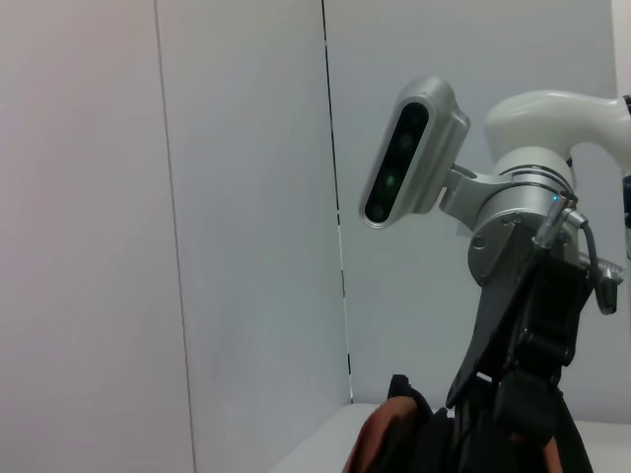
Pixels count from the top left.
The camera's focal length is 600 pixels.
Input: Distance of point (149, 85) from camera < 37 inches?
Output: yes
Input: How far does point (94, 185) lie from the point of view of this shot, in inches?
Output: From where the picture was taken, point (94, 185) is about 20.0 inches away.
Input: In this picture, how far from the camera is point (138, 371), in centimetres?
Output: Looking through the camera, point (138, 371) is about 54.6 centimetres away.
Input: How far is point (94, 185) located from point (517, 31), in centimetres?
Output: The Euclidean distance from point (94, 185) to point (517, 31) measures 63.1 centimetres.
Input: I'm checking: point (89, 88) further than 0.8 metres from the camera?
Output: no
